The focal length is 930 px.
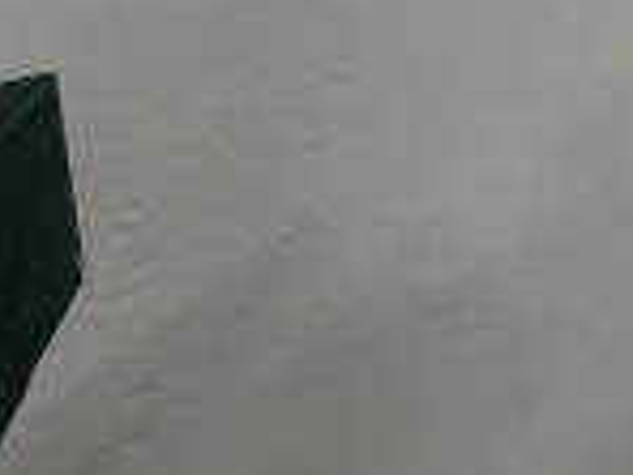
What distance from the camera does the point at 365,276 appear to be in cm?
13.2

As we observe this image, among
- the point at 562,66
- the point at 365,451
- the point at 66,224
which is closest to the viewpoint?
the point at 66,224

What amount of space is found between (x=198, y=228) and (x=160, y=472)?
0.034 meters

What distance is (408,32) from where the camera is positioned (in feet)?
0.484

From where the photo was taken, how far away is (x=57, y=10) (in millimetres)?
152

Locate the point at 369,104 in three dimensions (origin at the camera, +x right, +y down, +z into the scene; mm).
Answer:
(8, -21, 143)

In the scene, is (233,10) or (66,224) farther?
(233,10)

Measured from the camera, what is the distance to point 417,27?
0.148 m

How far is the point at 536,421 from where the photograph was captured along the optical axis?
12.3 centimetres

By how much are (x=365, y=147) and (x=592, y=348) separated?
0.143 feet

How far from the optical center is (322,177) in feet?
0.453

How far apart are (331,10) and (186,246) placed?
46 millimetres

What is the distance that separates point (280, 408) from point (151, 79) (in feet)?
0.184

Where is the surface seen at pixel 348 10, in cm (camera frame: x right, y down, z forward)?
(0.5, -3.7, 15.0)

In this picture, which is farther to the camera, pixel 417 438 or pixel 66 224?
pixel 417 438

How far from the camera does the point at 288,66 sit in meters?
0.146

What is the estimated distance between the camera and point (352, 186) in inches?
5.41

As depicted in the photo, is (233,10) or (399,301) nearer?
(399,301)

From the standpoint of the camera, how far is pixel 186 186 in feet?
0.454

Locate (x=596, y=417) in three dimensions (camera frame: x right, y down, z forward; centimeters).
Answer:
(3.7, 2.3, 12.3)

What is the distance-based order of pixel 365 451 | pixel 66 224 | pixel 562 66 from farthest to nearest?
1. pixel 562 66
2. pixel 365 451
3. pixel 66 224

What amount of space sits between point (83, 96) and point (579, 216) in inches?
3.06
